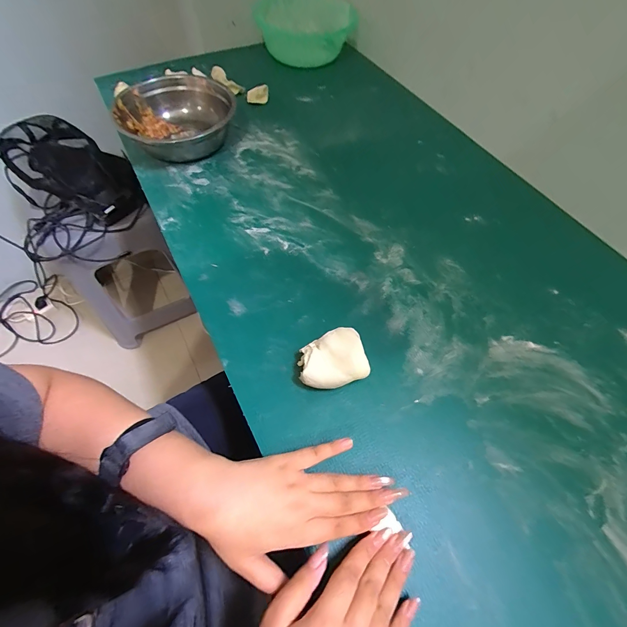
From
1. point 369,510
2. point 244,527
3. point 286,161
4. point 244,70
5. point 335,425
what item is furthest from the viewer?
point 244,70

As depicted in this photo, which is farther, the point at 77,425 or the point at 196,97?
the point at 196,97

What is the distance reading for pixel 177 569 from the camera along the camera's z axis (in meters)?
0.358

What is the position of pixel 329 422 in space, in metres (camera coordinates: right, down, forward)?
(0.018, 0.121, 0.350)

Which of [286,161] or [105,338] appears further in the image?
[105,338]

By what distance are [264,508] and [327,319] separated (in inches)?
8.73

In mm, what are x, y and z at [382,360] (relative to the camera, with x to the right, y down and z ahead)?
(84, 58, 385)

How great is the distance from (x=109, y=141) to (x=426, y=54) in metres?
0.837

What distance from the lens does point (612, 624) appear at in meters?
0.272

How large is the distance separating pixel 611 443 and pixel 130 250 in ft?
3.220

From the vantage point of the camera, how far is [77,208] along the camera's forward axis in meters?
0.774

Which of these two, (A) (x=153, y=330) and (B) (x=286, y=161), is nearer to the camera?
(B) (x=286, y=161)

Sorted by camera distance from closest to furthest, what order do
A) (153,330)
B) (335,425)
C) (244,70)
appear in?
(335,425), (244,70), (153,330)

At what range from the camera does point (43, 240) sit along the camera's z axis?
73.9cm

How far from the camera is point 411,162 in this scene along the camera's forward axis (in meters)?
0.561

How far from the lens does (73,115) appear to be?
80.5 cm

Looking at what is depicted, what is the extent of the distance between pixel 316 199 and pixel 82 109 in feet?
2.291

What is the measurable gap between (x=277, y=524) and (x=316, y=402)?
0.414ft

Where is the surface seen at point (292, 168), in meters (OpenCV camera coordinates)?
(-0.037, -0.256, 0.557)

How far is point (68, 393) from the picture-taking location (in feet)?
1.004

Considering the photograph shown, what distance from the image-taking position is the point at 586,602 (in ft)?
0.915

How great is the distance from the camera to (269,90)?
0.659 m

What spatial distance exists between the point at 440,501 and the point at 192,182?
563 mm
